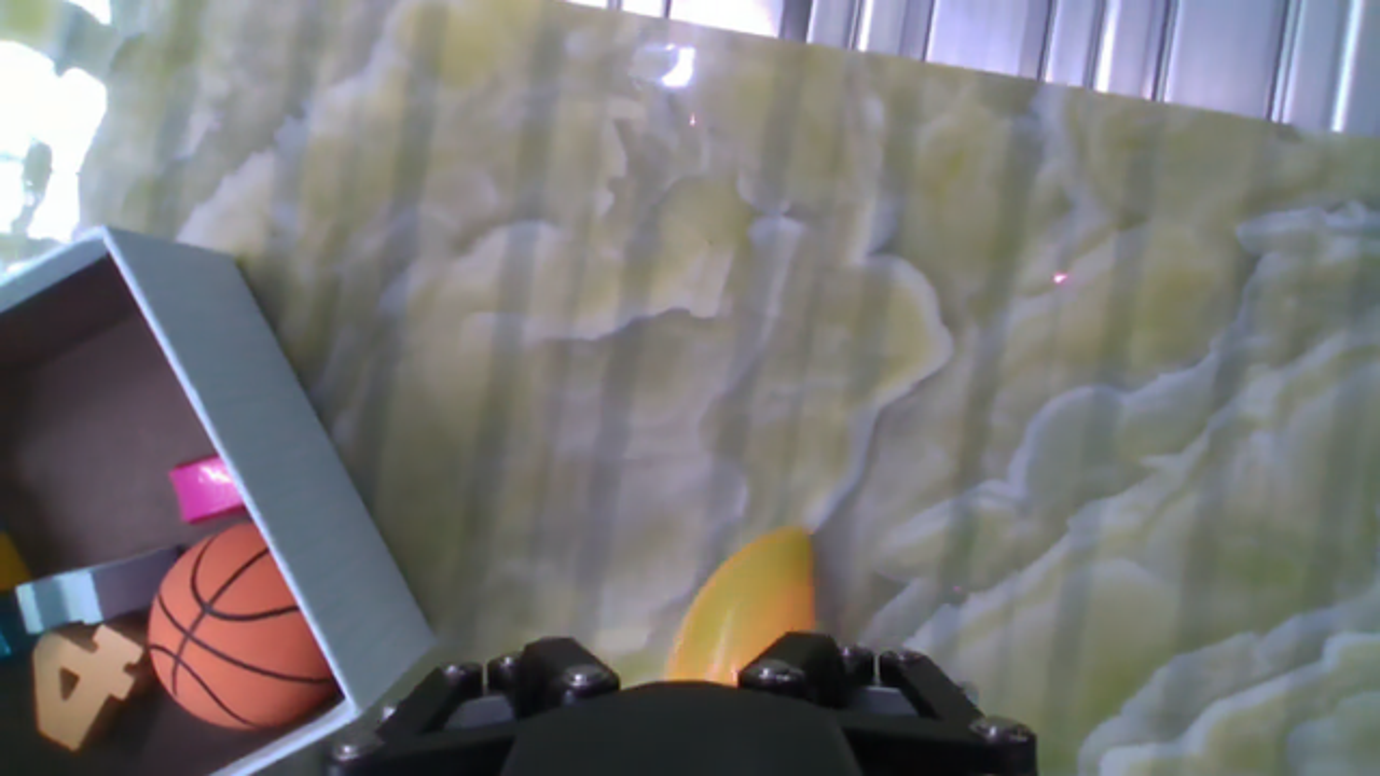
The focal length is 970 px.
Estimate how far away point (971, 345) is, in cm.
32.1
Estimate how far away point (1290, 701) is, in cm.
32.2
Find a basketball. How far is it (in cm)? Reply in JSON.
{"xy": [242, 669], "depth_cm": 26.3}
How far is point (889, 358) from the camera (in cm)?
32.1
